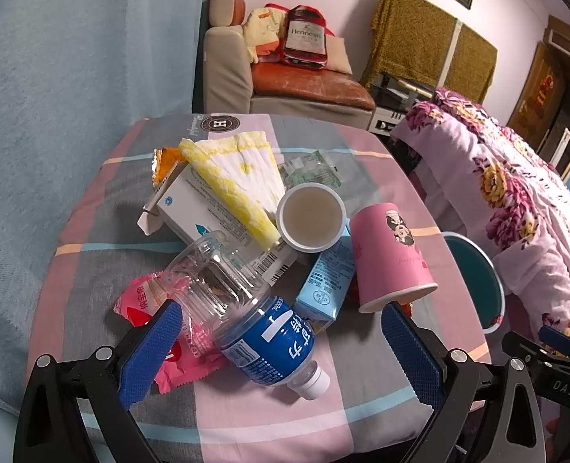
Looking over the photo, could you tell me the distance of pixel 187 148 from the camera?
0.672ft

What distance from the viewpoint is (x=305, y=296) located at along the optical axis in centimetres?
19.5

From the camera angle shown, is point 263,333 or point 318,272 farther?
point 318,272

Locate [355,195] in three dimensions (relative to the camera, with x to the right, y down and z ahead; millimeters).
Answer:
(111, -57, 373)

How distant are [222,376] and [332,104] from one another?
3.988 ft

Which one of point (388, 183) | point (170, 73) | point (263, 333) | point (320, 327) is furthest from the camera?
point (170, 73)

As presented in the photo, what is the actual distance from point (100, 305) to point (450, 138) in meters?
0.895

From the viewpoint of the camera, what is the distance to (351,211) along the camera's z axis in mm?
349

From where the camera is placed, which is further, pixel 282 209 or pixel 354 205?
pixel 354 205

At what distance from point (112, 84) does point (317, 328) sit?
1.813ft

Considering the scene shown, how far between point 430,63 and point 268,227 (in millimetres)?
2030

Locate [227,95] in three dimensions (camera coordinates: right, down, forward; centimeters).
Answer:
(-26.5, -64.1, 101.1)

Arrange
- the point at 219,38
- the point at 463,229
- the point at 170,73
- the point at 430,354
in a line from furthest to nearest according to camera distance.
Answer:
the point at 219,38 > the point at 170,73 > the point at 463,229 > the point at 430,354

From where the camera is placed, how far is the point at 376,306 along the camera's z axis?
184mm

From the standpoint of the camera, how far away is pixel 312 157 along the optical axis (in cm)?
35.4

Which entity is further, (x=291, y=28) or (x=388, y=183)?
(x=291, y=28)

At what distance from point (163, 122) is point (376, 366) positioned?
0.575 m

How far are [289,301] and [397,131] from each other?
0.865 metres

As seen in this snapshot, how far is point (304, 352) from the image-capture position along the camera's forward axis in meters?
0.161

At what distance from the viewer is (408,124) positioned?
0.781 m

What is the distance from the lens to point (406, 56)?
1.296 m

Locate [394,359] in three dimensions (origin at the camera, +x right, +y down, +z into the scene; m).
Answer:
(0.116, 0.134, 0.216)

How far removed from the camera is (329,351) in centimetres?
21.7
